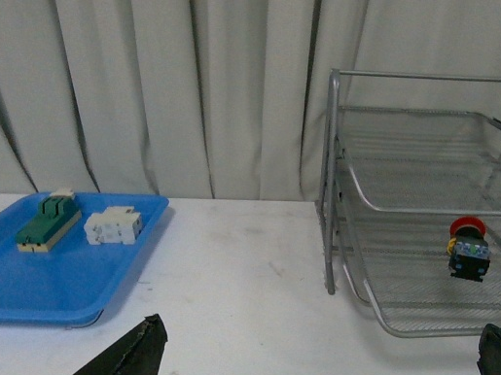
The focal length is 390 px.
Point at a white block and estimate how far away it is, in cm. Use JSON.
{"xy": [114, 225], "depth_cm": 58.3}
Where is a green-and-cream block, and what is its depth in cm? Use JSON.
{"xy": [46, 221], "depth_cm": 60.6}
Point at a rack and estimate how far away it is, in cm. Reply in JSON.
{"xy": [438, 156], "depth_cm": 68.0}
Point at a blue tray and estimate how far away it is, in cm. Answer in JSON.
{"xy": [56, 273], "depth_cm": 54.0}
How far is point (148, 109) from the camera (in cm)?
64.0
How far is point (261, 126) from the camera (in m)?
0.661
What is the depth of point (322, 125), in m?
0.655
